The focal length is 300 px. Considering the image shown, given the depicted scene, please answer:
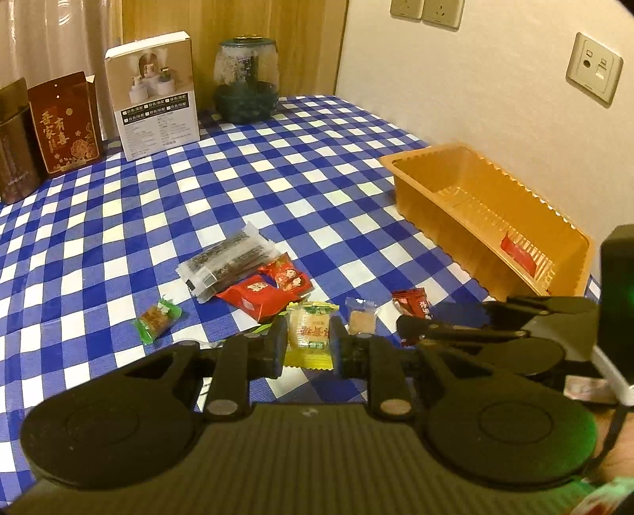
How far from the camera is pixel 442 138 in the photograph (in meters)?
0.502

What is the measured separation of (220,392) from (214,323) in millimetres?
175

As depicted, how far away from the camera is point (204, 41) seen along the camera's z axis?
44.1 cm

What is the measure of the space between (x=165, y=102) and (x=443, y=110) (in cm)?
48.7

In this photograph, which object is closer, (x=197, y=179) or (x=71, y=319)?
(x=71, y=319)

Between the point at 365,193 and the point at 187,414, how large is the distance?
0.359 metres

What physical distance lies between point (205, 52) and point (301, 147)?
291mm

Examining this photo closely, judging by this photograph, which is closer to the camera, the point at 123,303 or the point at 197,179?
the point at 123,303

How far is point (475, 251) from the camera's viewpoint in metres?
0.263

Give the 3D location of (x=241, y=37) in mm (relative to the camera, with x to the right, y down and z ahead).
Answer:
(-117, -368, 407)

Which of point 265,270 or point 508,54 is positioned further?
point 508,54

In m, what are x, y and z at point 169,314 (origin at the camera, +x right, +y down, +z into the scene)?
(-0.113, 0.052, 0.217)

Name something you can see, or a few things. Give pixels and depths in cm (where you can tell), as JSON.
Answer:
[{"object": "desk", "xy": [277, 166], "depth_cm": 40.9}, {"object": "yellow snack", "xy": [308, 332], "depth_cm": 14.4}, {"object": "green-wrapped snack", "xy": [157, 319], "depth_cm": 21.1}, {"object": "long clear pack", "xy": [228, 264]}, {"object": "dark glass jar", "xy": [246, 79]}]

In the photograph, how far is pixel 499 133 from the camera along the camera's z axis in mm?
397

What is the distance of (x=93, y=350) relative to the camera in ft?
0.620

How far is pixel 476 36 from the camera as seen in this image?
347mm

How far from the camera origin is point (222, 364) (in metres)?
0.079

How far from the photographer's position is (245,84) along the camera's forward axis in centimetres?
44.7
